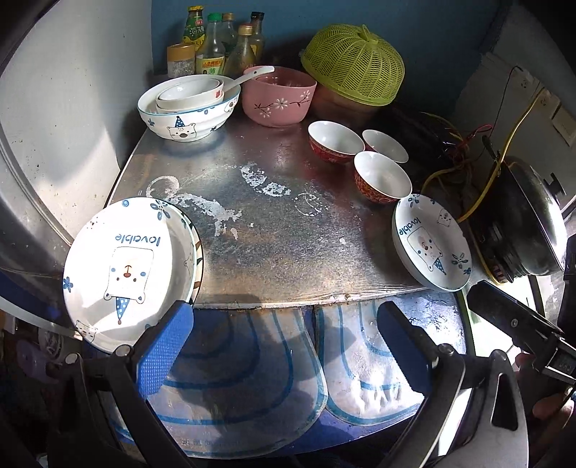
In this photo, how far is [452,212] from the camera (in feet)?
1.269

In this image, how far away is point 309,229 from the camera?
309 millimetres

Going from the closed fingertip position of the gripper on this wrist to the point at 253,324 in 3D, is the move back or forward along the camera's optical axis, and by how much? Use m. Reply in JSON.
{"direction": "forward", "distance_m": 0.106}

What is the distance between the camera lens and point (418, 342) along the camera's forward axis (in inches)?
2.77

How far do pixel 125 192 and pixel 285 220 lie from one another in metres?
0.266

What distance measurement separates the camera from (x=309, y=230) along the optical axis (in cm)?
30.8

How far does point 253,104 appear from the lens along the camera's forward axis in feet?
1.226

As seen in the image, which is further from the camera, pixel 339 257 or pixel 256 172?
pixel 256 172

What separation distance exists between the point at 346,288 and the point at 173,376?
0.236 meters

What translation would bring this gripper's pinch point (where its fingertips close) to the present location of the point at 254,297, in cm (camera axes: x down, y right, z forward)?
(3.1, -3.8, 11.7)

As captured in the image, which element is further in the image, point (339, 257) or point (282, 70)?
point (282, 70)

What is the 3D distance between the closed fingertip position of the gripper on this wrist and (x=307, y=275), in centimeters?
14.5

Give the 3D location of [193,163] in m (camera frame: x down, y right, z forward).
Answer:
(-0.129, -0.159, 0.337)

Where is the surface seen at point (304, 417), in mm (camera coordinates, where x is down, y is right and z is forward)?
(198, 19, 186)

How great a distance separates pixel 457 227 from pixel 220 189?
432 millimetres

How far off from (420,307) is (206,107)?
0.449m

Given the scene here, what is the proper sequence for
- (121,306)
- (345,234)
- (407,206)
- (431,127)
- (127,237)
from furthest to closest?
(431,127)
(407,206)
(345,234)
(127,237)
(121,306)

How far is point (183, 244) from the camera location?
0.761 feet

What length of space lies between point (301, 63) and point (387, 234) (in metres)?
0.464

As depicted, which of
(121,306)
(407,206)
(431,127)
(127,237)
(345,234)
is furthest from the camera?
(431,127)

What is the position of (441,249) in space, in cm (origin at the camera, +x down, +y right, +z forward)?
(1.8, 27.8, 33.1)

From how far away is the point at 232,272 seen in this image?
25.7cm

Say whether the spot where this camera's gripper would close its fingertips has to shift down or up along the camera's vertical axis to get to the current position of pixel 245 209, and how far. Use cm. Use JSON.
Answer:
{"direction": "up", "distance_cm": 7.7}

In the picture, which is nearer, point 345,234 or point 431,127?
point 345,234

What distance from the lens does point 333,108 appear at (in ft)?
1.406

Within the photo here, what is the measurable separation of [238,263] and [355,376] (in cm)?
20.0

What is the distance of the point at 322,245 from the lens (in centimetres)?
30.0
